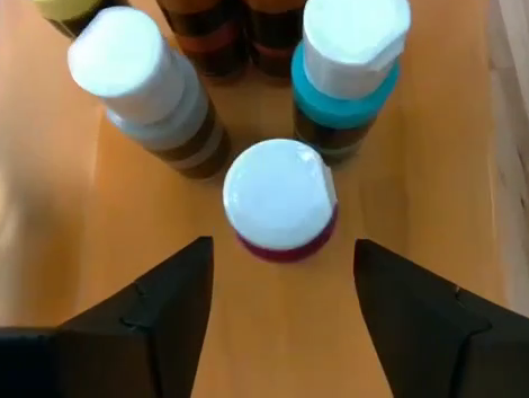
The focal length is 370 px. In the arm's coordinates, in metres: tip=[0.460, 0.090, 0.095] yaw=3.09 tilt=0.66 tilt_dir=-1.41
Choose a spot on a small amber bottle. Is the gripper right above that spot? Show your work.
Small amber bottle: at (202, 14)
Going straight down, the gripper lands at: (287, 262)
Gap right in the image ≈ -0.030 m
Gap up in the image ≈ 0.096 m
Image right, in the arm's axes = (cos(yaw), sin(yaw)) = (cos(3.09), sin(3.09)) = (-0.999, 0.052)
Image up, in the arm's axes = (-sin(yaw), cos(yaw)) = (-0.052, -0.999)
Move = gap right × image right + gap up × image up = -0.030 × (-0.999, 0.052) + 0.096 × (-0.052, -0.999) = (0.025, -0.097) m
Target = tip + move = (0.460, 0.090) + (0.025, -0.097) = (0.485, -0.007) m
Length of the move = √(0.025² + (-0.097)²) = 0.100 m
Lined up (within 0.02 m)? 0.100 ≥ 0.02, so no
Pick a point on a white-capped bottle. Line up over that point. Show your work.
White-capped bottle: at (129, 70)
Going straight down, the gripper lands at: (287, 262)
Gap right in the image ≈ -0.038 m
Gap up in the image ≈ 0.047 m
Image right, in the arm's axes = (cos(yaw), sin(yaw)) = (cos(3.09), sin(3.09)) = (-0.999, 0.052)
Image up, in the arm's axes = (-sin(yaw), cos(yaw)) = (-0.052, -0.999)
Move = gap right × image right + gap up × image up = -0.038 × (-0.999, 0.052) + 0.047 × (-0.052, -0.999) = (0.036, -0.049) m
Target = tip + move = (0.460, 0.090) + (0.036, -0.049) = (0.496, 0.041) m
Length of the move = √(0.036² + (-0.049)²) = 0.061 m
Already lined up (within 0.02 m)? 0.061 ≥ 0.02, so no
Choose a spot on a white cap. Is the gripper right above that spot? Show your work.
White cap: at (357, 21)
Going straight down, the gripper lands at: (287, 262)
Gap right in the image ≈ 0.021 m
Gap up in the image ≈ 0.055 m
Image right, in the arm's axes = (cos(yaw), sin(yaw)) = (cos(3.09), sin(3.09)) = (-0.999, 0.052)
Image up, in the arm's axes = (-sin(yaw), cos(yaw)) = (-0.052, -0.999)
Move = gap right × image right + gap up × image up = 0.021 × (-0.999, 0.052) + 0.055 × (-0.052, -0.999) = (-0.024, -0.054) m
Target = tip + move = (0.460, 0.090) + (-0.024, -0.054) = (0.436, 0.036) m
Length of the move = √((-0.024)² + (-0.054)²) = 0.059 m
Lined up (within 0.02 m)? 0.059 ≥ 0.02, so no
